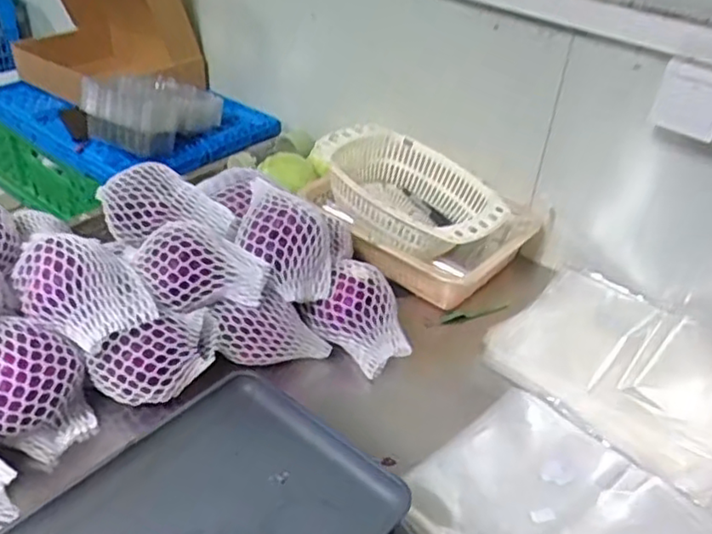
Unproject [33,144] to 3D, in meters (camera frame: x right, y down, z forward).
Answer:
(-0.671, -0.254, 1.394)

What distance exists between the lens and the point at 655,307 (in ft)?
3.270

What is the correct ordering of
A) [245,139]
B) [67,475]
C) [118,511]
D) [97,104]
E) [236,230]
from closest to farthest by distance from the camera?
1. [118,511]
2. [67,475]
3. [236,230]
4. [97,104]
5. [245,139]

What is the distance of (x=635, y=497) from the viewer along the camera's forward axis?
0.759 m

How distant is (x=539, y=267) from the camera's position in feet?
3.638

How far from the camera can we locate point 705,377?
90.4cm

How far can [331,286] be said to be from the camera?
906 millimetres

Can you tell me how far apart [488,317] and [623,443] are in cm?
27.9

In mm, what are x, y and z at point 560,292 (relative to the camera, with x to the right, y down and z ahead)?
(322, 40, 1047)

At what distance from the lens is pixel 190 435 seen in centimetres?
65.5

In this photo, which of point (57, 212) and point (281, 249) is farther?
point (57, 212)

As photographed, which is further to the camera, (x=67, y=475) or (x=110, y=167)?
(x=110, y=167)

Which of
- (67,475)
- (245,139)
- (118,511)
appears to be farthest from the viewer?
(245,139)

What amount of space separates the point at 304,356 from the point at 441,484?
260mm

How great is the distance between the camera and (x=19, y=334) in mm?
768

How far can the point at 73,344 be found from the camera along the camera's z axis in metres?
0.791

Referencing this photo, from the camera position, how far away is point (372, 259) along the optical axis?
3.476 ft

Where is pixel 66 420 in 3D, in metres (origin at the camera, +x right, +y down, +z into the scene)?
(-0.348, 0.185, 0.805)

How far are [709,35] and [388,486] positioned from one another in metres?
0.643

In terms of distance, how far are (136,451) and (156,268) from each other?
0.260 m

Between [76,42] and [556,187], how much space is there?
1334 millimetres

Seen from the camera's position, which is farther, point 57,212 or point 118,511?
point 57,212

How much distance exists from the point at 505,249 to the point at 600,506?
1.321 ft
